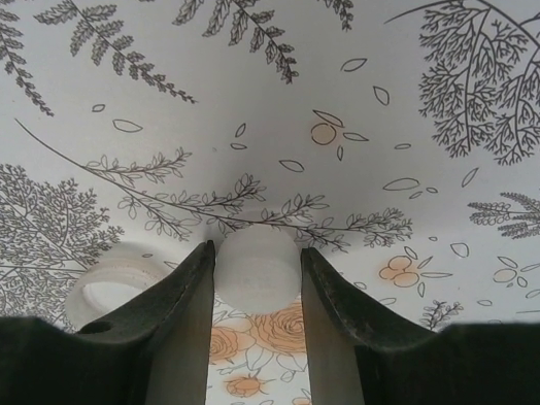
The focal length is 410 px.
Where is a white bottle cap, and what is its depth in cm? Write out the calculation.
Position in the image: (258, 260)
Opposite edges: (258, 225), (258, 313)
Span in the image = 313 - 225 = 88 px
Actual span ≈ 3.2 cm
Distance from the camera = focal length * actual span / span in the image = 410 * 3.2 / 88 = 14.9 cm
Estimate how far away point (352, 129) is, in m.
0.120
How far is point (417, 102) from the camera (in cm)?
11.4
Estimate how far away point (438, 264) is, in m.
0.151
